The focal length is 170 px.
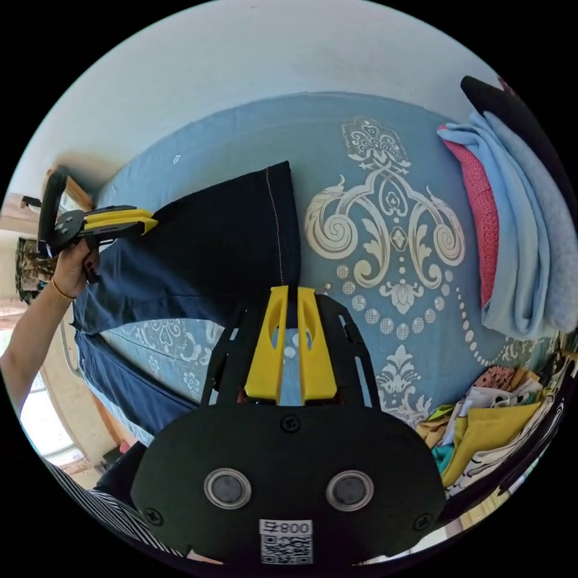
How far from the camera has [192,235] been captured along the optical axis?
0.180 metres

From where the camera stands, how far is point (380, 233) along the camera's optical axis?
0.487 feet

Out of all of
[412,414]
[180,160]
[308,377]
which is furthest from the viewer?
[180,160]

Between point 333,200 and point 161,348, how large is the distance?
0.985 feet

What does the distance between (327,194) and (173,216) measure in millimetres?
202

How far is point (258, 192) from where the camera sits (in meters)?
0.167

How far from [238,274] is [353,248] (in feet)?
0.388

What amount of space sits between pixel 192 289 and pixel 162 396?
20.2 centimetres

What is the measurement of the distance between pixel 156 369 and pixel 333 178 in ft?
1.200

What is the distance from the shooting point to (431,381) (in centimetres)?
13.7

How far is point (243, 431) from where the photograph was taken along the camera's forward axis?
1.65 inches

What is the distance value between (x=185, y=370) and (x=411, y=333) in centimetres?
28.0

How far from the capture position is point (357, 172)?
5.90 inches

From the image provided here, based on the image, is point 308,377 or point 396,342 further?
point 396,342

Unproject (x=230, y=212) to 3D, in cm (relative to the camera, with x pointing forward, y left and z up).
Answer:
(17.2, 6.7, 9.4)

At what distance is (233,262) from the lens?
17.1 centimetres

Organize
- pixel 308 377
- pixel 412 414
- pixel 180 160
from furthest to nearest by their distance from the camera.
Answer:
pixel 180 160, pixel 412 414, pixel 308 377

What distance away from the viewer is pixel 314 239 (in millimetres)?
161

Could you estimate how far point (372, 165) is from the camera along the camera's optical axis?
0.478 ft

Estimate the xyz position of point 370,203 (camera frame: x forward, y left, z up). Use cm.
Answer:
(14.9, -8.2, 9.5)

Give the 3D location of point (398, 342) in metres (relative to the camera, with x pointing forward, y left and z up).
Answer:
(0.146, -0.107, -0.047)

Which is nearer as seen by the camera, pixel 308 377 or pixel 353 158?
pixel 308 377

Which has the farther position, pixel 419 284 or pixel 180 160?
pixel 180 160
